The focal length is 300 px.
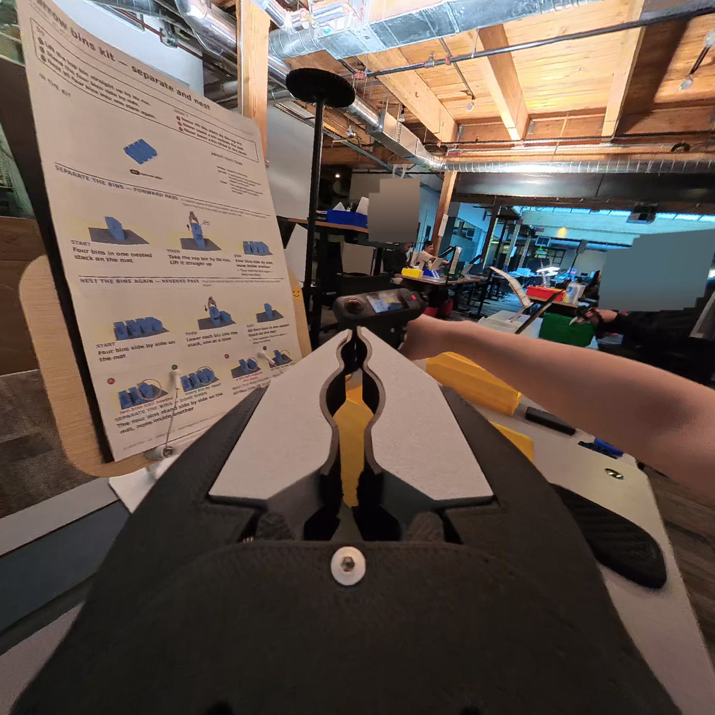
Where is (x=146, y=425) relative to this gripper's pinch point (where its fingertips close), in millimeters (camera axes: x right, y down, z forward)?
(-233, 89, 179)

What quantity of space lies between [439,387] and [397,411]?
0.019m

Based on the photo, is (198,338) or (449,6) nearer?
(198,338)

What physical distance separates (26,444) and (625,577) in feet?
7.147

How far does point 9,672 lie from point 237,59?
382.0 centimetres

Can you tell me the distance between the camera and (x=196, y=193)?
389mm

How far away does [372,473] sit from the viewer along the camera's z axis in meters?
0.072

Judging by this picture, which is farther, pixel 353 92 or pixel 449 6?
pixel 449 6

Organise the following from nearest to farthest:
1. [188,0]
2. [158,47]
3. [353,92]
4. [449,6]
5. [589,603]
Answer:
[589,603] < [353,92] < [449,6] < [188,0] < [158,47]

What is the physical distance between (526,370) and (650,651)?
354mm

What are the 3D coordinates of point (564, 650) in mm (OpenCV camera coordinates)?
(29, 40, 41)

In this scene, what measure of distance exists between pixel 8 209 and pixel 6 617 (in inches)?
197.97

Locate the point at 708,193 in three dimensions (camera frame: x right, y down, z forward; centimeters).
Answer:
(529.3, -247.1, 452.9)

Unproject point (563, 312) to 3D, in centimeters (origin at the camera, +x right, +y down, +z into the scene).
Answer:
(217.9, -47.1, 317.7)

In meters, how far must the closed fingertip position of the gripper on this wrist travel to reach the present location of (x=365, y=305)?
0.223

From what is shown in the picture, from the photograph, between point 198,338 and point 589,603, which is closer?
point 589,603

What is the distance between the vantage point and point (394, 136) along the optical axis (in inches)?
181.07

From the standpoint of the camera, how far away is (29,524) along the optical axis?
1.233 feet

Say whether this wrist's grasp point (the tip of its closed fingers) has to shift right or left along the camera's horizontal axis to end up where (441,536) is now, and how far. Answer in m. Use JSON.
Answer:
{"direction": "right", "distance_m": 0.017}

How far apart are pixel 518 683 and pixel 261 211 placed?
536 millimetres

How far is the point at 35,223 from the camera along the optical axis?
1.801 meters

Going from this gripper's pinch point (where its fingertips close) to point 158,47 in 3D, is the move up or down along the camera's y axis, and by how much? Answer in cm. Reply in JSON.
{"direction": "up", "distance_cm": 297.2}

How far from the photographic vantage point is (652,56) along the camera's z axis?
3.287 m

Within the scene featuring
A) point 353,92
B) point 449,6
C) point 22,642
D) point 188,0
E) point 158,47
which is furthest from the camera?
point 158,47

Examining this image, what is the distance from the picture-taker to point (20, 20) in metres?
0.251

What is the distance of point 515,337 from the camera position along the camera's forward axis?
39.2 centimetres

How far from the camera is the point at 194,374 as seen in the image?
0.377 metres
